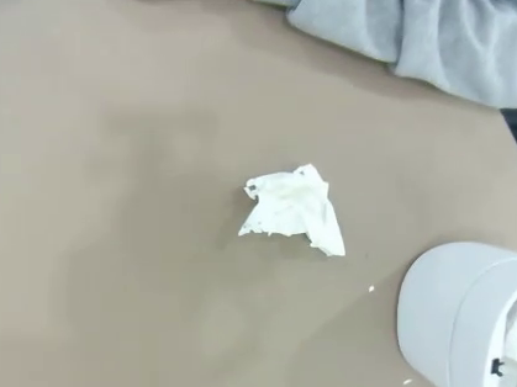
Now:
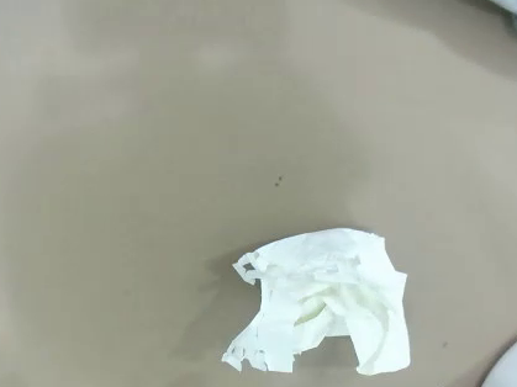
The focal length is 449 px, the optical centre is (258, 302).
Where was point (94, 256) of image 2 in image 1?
[171, 184]
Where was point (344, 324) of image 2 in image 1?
[303, 220]
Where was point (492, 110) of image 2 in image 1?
[378, 114]
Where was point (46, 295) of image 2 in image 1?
[141, 205]
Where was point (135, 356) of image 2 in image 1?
[186, 245]
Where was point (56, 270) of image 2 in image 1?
[149, 191]
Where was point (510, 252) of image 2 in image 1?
[401, 194]
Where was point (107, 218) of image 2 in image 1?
[180, 164]
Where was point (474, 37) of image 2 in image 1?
[364, 77]
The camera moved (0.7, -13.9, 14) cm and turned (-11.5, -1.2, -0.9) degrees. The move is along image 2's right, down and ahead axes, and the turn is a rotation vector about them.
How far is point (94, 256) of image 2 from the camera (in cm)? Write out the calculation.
Match in image 1: (171, 184)
Lens distortion: too large to triangulate
Estimated depth ≈ 17.0 cm
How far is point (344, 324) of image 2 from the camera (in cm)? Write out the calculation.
Match in image 1: (303, 220)
Lens distortion: small
Without the rotation = (303, 220) rotated by (11.5, 1.2, 0.9) degrees = (318, 122)
Parallax in y = 122 - 324 = -202 px
Pixels from centre = 122 - 302 = -180 px
Depth = (focal length · move down - pixels from centre · move ahead) / parallax = (449 · (-13.9) - (-180) · 14) / (-202) = (-6241.1 - (-2520)) / (-202) = -3721.1 / (-202) = 18.4 cm
